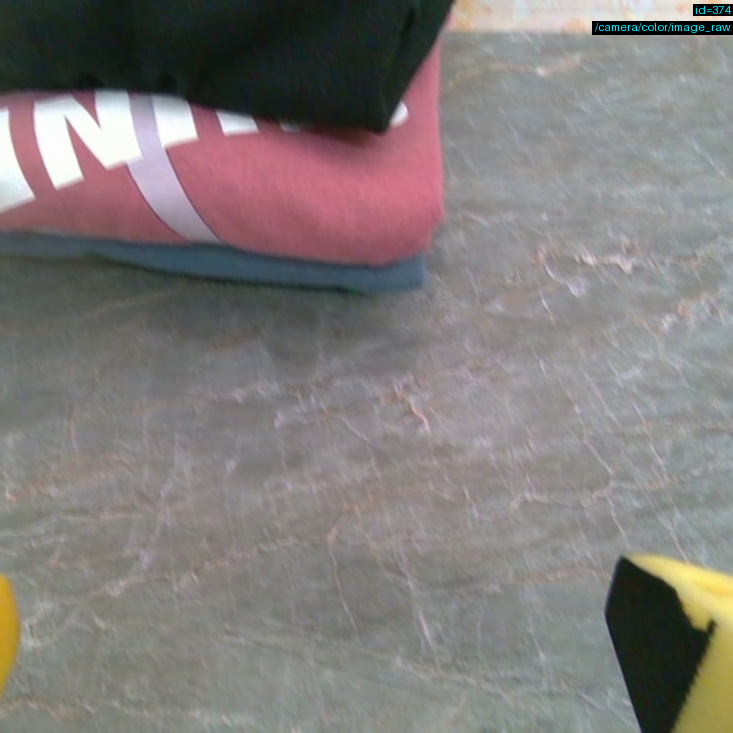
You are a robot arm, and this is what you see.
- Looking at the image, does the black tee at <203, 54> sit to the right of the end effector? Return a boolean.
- False
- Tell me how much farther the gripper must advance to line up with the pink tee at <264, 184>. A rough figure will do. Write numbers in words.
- Eleven centimetres.
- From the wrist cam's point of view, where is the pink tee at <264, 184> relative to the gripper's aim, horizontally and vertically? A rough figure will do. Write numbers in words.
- Left one centimetre, then up four centimetres.
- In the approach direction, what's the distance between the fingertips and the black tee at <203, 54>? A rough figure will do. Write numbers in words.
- Eleven centimetres.
